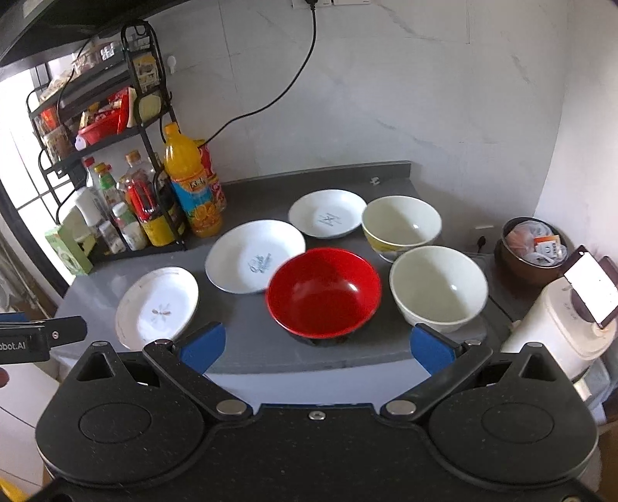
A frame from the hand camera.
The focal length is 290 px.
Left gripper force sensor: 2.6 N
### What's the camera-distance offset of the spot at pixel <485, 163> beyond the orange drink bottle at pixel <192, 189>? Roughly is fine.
156mm.

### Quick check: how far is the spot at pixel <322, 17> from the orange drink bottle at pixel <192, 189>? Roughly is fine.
485mm.

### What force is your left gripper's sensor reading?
2.6 N

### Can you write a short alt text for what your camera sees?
Two black robot arms face a grey kitchen counter set with plates, bowls and a rack of bottles and condiments.

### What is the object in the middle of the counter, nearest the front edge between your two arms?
It is a red bowl with a dark base.

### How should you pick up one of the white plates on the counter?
I should grip it gently by the rim and keep it level so it doesn't slip or chip.

